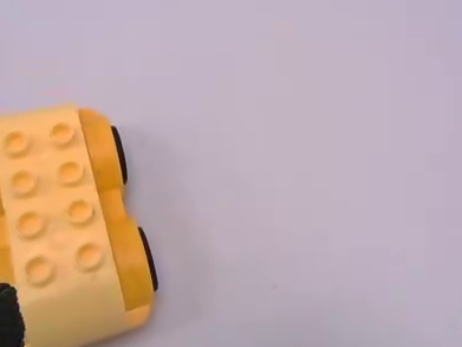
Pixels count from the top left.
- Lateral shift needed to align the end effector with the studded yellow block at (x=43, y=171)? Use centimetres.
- Left: 7.1 cm.
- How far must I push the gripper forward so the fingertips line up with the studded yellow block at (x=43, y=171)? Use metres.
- Approx. 0.073 m.
